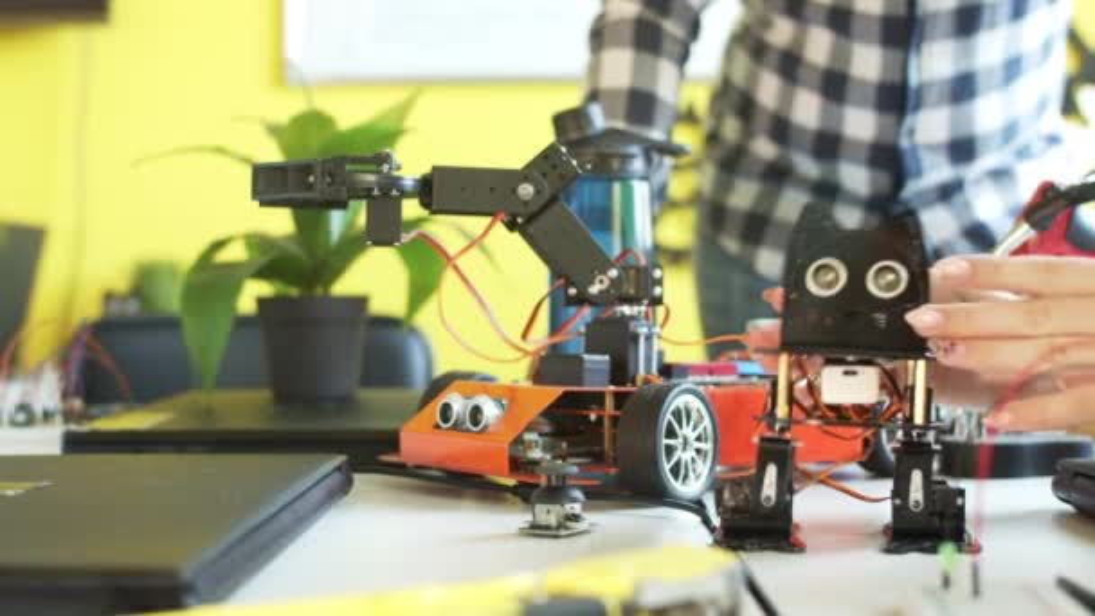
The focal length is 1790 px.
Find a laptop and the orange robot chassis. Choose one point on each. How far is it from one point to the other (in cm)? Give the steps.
Laptop: pixel (254, 424), depth ≈ 126.0 cm
Orange robot chassis: pixel (609, 433), depth ≈ 110.5 cm
Gap in the image plane ≈ 24.5 cm
Depth gap = 126.0 - 110.5 = 15.5 cm
Distance = sqrt(gap in the image plane^2 + depth gap^2) = sqrt(24.5^2 + 15.5^2) = 29.0 cm
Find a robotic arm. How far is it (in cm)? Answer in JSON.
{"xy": [470, 197], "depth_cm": 106.0}
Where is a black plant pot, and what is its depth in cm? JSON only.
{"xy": [314, 346], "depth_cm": 144.6}
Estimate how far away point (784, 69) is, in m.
1.75
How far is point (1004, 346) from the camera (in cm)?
105.4
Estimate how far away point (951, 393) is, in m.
1.15
